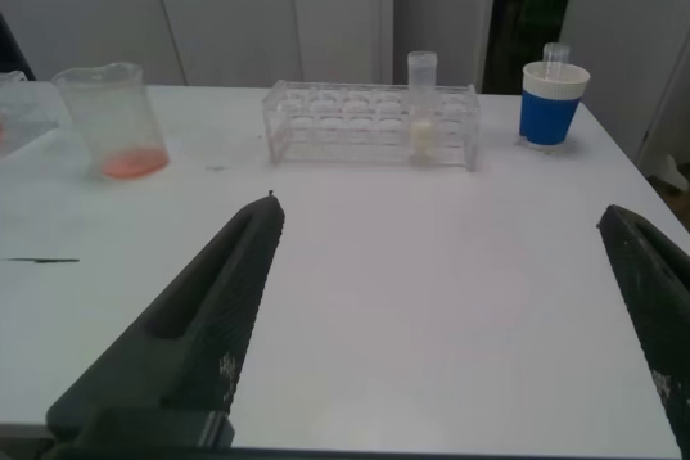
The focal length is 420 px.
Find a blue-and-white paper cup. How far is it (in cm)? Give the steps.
Location: (551, 95)
Edge pixels: (551, 144), (556, 77)
Size in pixels = sqrt((556 - 551)^2 + (144 - 77)^2) = 67 px
Actual size ≈ 8.3 cm
Distance from the camera = focal length * actual size / size in pixels = 420 * 8.3 / 67 = 52.0 cm
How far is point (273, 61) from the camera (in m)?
1.346
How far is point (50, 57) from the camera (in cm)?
126.1
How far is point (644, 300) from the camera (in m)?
0.096
